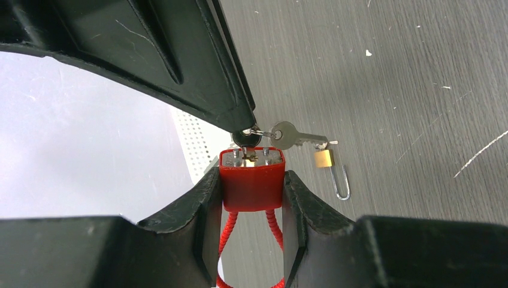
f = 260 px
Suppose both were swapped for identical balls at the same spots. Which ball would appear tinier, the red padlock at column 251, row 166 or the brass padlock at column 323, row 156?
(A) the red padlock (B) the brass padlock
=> B
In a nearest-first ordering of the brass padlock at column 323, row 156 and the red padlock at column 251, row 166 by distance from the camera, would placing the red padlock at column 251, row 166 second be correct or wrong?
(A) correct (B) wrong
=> B
